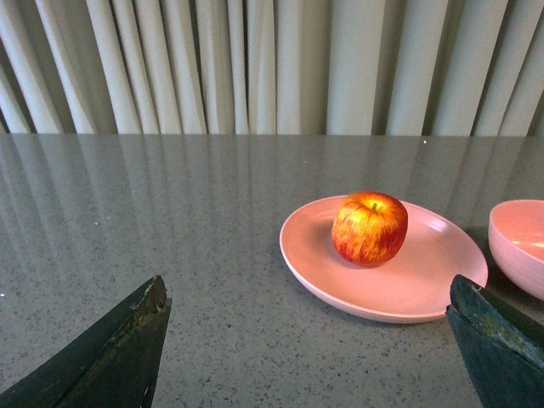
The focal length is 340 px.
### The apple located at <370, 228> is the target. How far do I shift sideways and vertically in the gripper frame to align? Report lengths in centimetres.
Shift 7.9 centimetres to the right and 9.6 centimetres down.

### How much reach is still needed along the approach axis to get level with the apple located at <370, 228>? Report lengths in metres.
Roughly 0.175 metres ahead of the tips.

